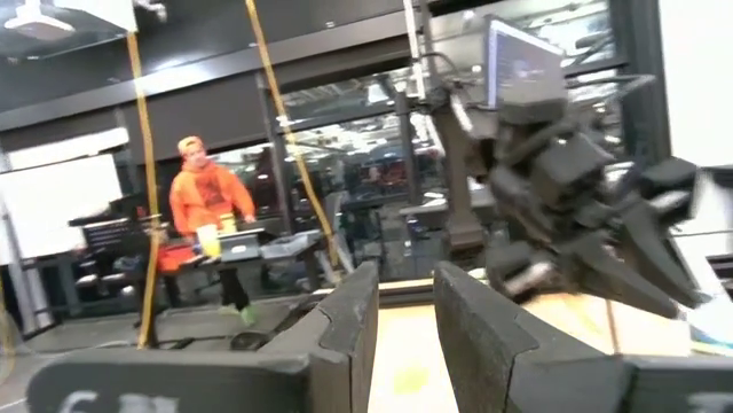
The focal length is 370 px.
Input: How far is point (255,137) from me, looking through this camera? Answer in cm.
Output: approx. 354.2cm
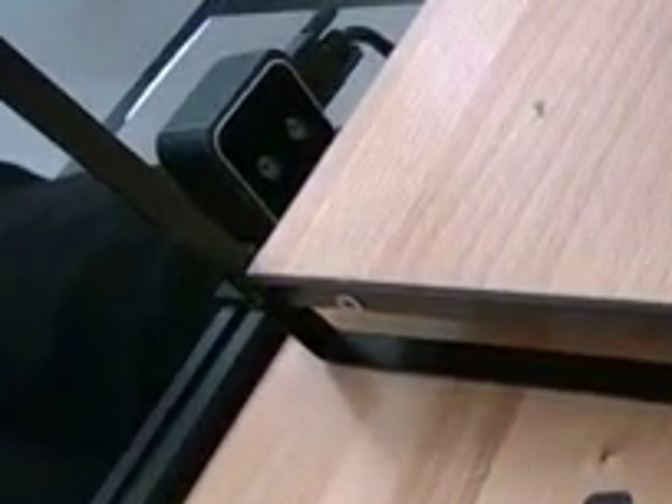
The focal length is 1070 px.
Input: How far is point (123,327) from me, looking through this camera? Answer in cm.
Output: approx. 51.5cm
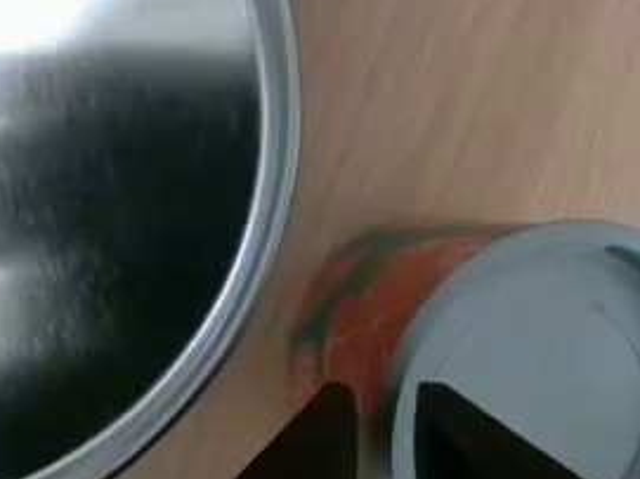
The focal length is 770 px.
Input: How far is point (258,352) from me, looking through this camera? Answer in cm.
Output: approx. 15.9cm
